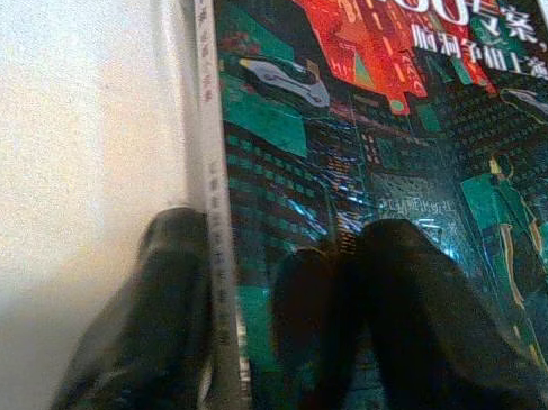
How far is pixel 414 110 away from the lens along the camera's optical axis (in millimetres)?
126

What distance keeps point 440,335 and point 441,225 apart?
0.189ft

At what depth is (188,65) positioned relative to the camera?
107mm

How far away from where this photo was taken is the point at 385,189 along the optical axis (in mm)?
112

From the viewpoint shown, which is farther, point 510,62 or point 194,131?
point 510,62

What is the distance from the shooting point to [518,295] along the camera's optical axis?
121 millimetres

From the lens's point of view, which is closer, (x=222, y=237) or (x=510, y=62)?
(x=222, y=237)

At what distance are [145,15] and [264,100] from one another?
38 mm

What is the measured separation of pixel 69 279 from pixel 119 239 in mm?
12

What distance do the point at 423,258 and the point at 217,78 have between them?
55 millimetres

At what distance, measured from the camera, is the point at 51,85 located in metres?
0.095

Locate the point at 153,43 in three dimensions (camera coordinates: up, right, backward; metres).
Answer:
(0.038, -0.028, -0.107)

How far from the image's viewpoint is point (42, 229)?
86 millimetres

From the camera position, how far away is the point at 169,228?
0.089 metres

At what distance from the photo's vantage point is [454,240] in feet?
0.384

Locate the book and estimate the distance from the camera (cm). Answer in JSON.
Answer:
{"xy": [394, 91], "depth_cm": 12.4}

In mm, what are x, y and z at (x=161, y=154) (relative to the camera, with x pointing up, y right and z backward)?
(11, -24, -99)

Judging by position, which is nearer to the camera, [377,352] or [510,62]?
[377,352]
